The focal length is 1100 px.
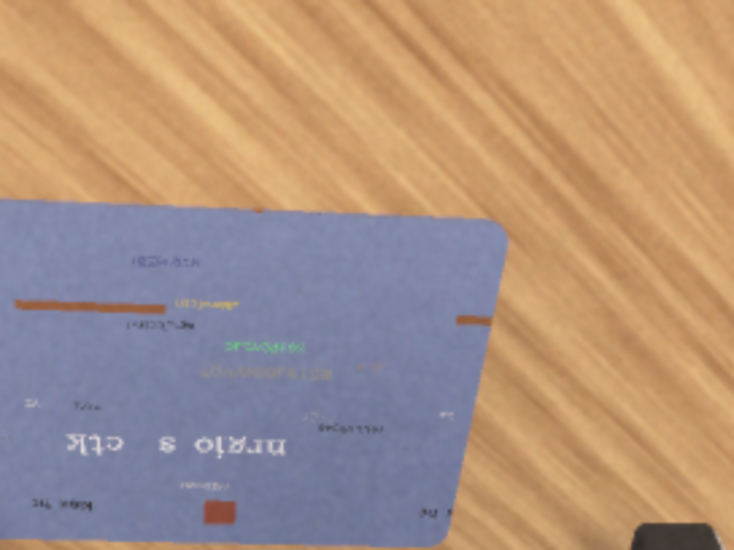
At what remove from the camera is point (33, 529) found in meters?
0.150

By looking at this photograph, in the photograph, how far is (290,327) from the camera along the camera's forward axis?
136 mm

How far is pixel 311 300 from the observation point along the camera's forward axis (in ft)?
0.440

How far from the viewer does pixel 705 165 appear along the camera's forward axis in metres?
0.131

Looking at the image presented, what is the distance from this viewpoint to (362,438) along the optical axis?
147mm

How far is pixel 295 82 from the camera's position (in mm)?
120

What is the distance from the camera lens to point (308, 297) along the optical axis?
0.134 meters

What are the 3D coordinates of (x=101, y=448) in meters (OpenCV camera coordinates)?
(-0.035, 0.023, 0.143)

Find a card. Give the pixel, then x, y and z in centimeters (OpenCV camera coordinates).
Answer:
[138,365], at (-2.9, 1.1, 13.7)

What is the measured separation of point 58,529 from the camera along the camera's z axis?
0.150m

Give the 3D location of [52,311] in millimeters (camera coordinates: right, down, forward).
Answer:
(-38, 4, 131)
